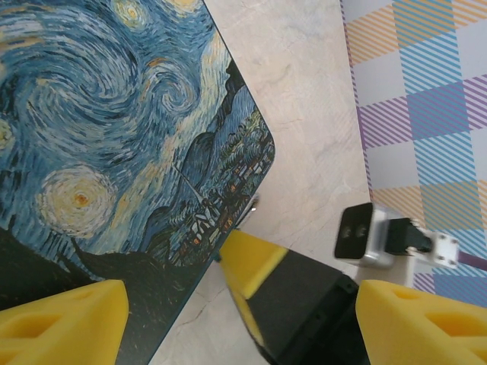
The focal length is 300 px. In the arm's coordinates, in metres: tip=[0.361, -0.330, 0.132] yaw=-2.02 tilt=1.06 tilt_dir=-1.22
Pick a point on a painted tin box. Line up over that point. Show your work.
Painted tin box: at (114, 129)
Spot straight below the gripper: (164, 287)
Error right in the picture ≈ -0.027 m
Error up in the picture ≈ 0.057 m
Picture right, in the arm's axes = (cos(yaw), sin(yaw)) = (cos(-2.02), sin(-2.02)) = (-0.434, -0.901)
Picture up, in the arm's axes = (-sin(yaw), cos(yaw)) = (0.901, -0.434)
Move = error right × picture right + error up × picture up = -0.027 × (-0.434, -0.901) + 0.057 × (0.901, -0.434) = (0.063, 0.000) m
New position = tip + move = (0.361, -0.330) + (0.063, 0.000) = (0.424, -0.330) m
Length of the move = √(0.063² + 0.000²) = 0.063 m
Lined up before the move (within 0.02 m)? 0.063 ≥ 0.02, so no
